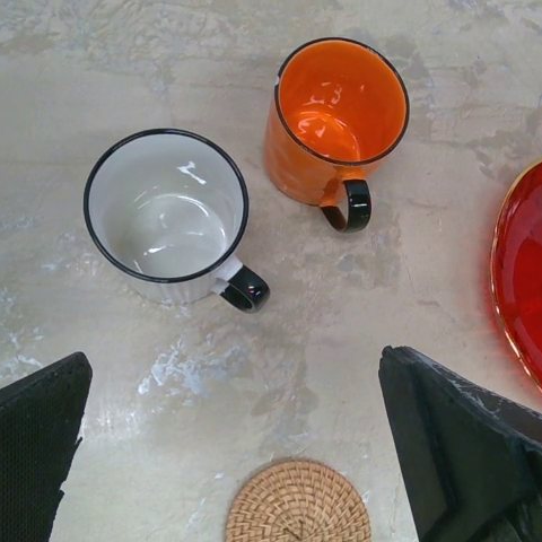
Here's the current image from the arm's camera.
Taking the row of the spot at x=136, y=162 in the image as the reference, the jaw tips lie below it.
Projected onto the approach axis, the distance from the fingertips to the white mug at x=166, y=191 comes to 19.5 cm.
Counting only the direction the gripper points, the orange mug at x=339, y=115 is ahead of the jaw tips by 26.6 cm.
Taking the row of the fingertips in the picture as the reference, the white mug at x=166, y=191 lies above it.
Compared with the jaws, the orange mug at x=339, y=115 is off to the right.
